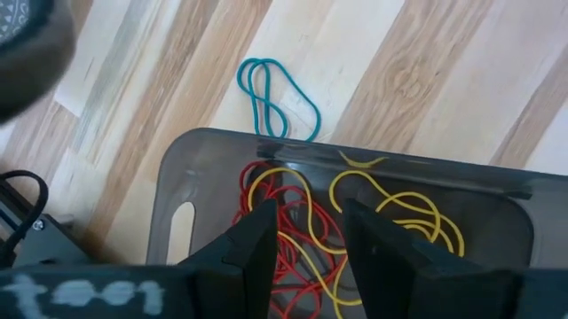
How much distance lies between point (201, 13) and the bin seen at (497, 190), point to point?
approximately 24 centimetres
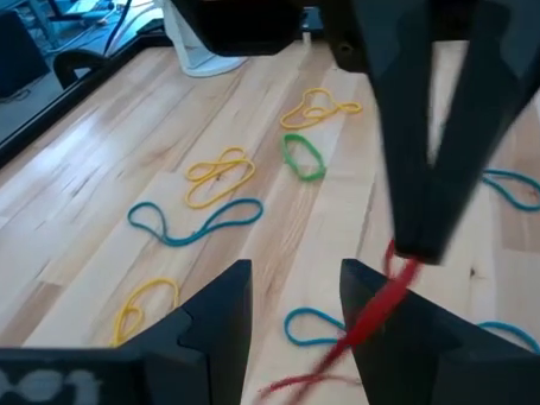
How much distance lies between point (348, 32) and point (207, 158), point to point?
approximately 30 centimetres
